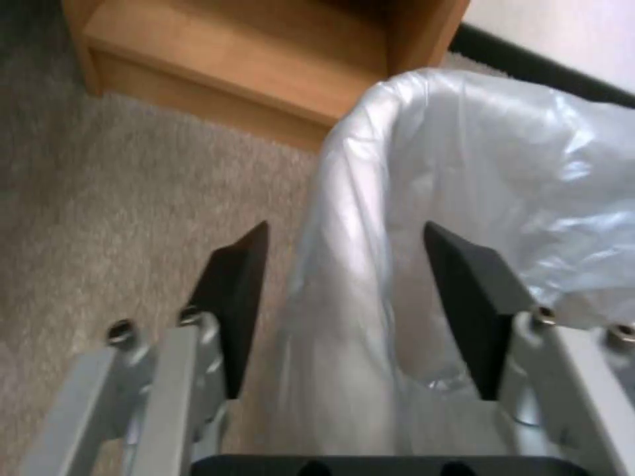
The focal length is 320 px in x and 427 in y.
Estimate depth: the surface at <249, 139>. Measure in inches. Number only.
17.0
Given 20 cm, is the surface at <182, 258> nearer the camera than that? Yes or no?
No
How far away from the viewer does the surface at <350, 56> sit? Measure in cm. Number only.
45.5
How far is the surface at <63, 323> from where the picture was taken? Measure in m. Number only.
0.304
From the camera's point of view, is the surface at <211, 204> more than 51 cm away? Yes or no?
No
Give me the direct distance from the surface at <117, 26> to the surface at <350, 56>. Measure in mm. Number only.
288
